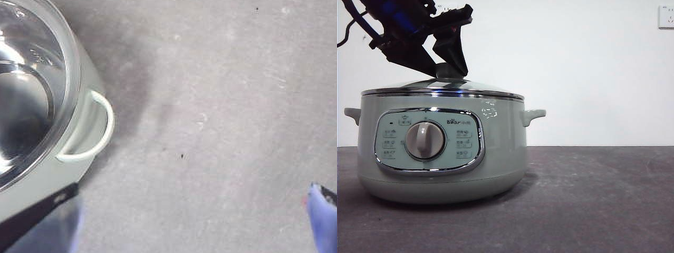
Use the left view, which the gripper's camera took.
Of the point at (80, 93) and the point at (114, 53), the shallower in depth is the point at (80, 93).
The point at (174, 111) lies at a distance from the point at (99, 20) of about 16.8 centimeters.
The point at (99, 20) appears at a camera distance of 54.2 centimeters.
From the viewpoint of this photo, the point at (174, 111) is 50.0 centimeters away.
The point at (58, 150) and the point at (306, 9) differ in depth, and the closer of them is the point at (58, 150).
